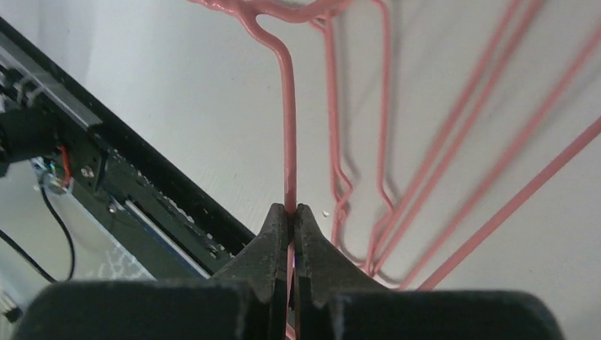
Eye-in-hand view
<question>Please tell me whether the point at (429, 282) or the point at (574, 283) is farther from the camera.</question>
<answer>point at (429, 282)</answer>
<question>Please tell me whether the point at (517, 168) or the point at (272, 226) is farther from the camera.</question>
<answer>point at (517, 168)</answer>
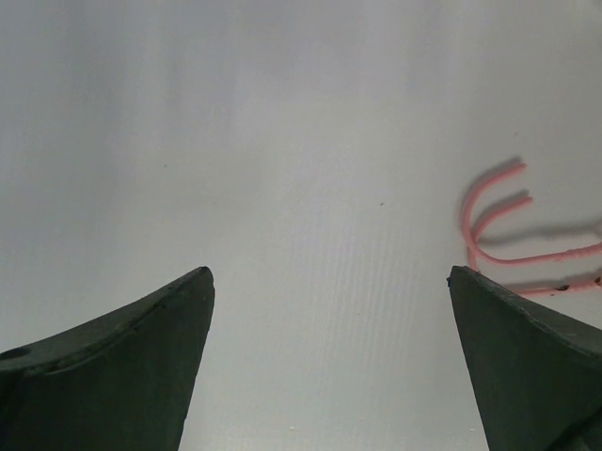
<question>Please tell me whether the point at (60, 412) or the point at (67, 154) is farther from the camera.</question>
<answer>point at (67, 154)</answer>
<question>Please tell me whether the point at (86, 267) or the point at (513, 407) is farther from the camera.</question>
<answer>point at (86, 267)</answer>
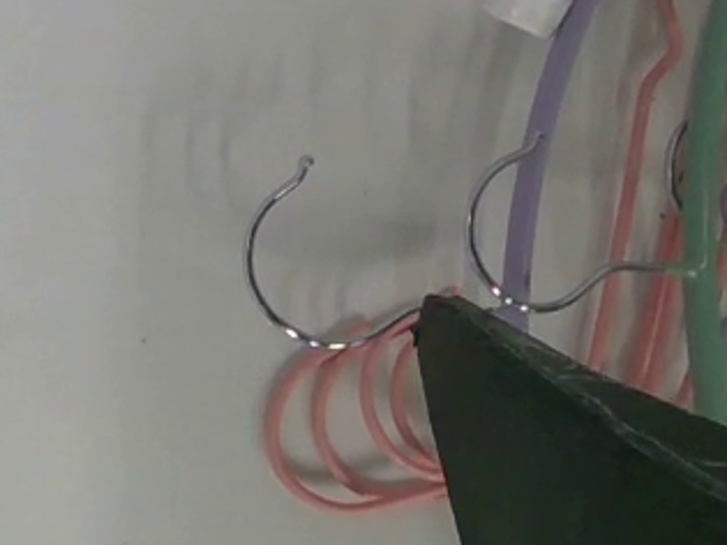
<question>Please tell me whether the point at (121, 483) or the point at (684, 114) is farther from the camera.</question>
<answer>point at (684, 114)</answer>
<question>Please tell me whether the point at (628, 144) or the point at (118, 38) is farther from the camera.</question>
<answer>point at (628, 144)</answer>
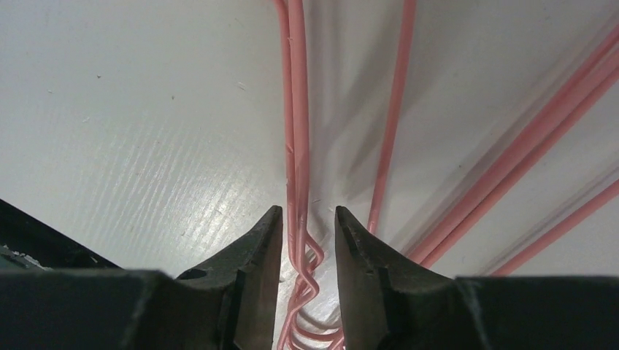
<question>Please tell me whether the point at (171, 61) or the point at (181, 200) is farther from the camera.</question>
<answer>point at (181, 200)</answer>
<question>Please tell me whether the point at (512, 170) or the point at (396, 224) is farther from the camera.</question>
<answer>point at (396, 224)</answer>
